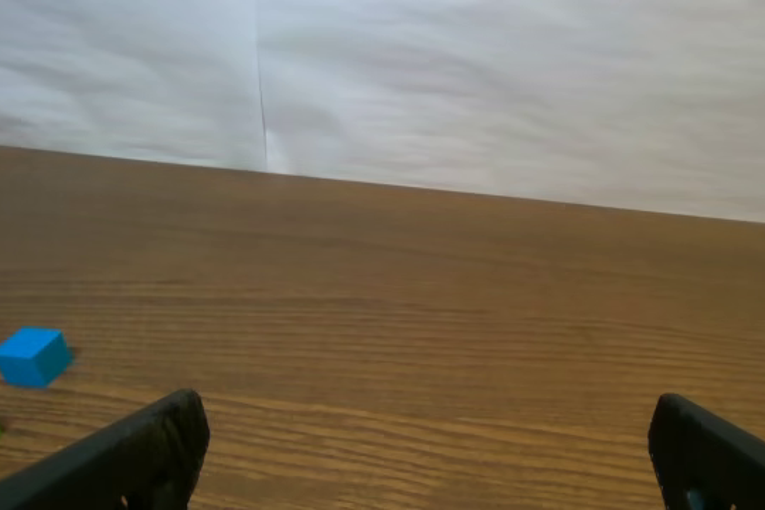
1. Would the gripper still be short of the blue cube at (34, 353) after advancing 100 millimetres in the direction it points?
yes
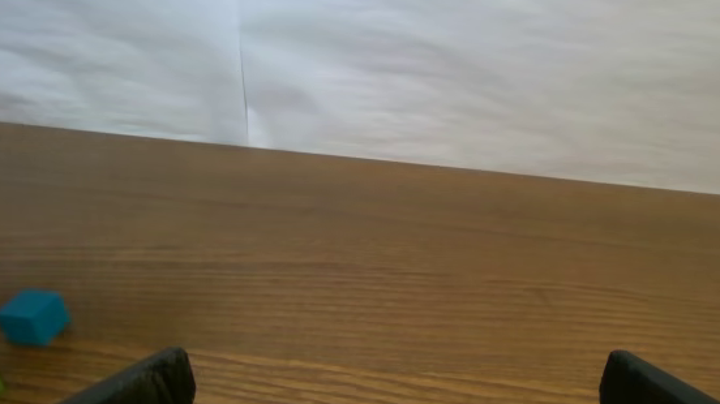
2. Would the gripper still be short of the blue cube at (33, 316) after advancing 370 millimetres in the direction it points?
no
